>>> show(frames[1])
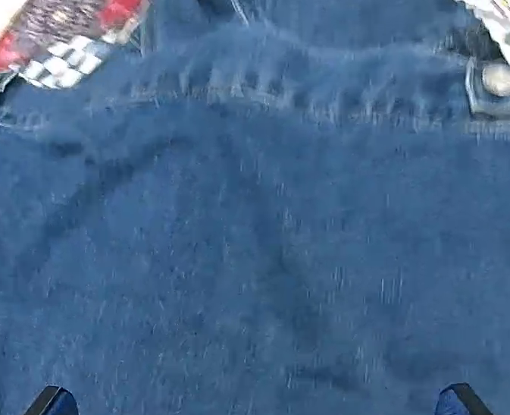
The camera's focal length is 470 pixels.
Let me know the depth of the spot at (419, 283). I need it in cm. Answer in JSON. {"result_cm": 14.9}
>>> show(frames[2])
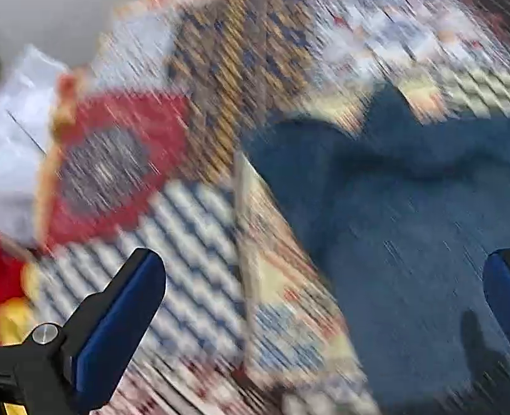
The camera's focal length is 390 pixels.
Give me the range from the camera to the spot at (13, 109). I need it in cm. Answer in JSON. {"result_cm": 64.5}
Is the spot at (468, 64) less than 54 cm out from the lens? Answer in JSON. {"result": true}
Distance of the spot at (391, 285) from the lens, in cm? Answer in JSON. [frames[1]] {"result_cm": 15.0}
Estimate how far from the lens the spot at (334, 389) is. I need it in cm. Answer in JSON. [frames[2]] {"result_cm": 21.1}
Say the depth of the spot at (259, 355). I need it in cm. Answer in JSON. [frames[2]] {"result_cm": 25.2}
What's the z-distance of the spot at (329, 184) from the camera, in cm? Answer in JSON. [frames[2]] {"result_cm": 25.3}
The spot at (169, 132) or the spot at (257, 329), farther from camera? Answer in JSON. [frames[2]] {"result": "spot at (169, 132)"}
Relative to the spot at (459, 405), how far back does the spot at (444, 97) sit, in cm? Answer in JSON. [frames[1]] {"result_cm": 8.8}
